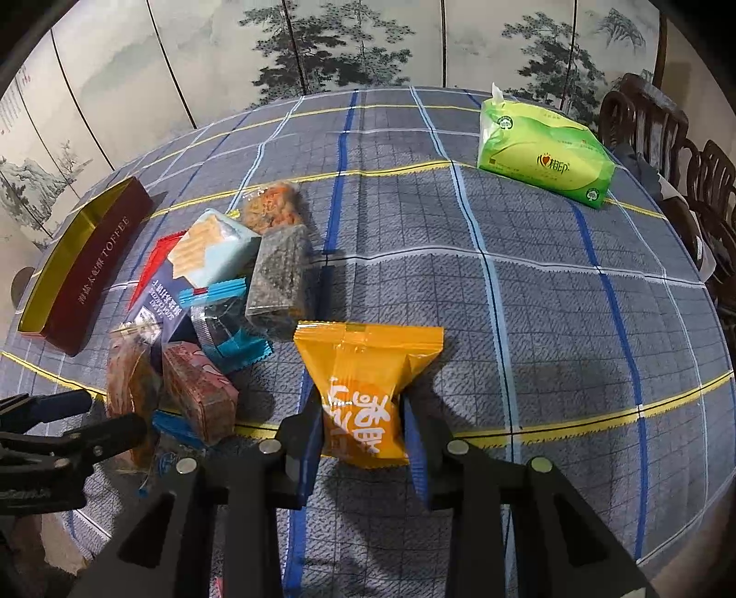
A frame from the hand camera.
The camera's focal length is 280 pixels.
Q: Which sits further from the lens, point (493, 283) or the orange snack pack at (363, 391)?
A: point (493, 283)
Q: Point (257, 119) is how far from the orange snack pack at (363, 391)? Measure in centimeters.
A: 49.8cm
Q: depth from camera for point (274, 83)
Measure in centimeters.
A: 68.0cm
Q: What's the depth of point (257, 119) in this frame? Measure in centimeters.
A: 37.6cm
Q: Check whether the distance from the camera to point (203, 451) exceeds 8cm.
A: yep
